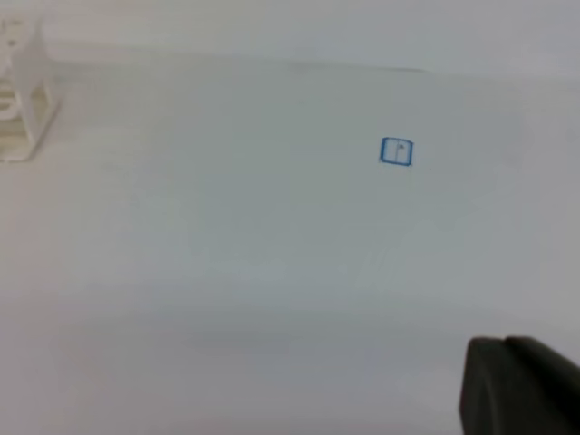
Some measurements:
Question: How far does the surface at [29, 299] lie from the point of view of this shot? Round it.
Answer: Depth: 30cm.

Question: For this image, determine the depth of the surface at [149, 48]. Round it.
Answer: I'd say 52cm.

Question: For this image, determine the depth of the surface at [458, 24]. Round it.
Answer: The surface at [458, 24] sits about 50cm away.

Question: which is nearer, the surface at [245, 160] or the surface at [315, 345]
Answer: That's the surface at [315, 345].

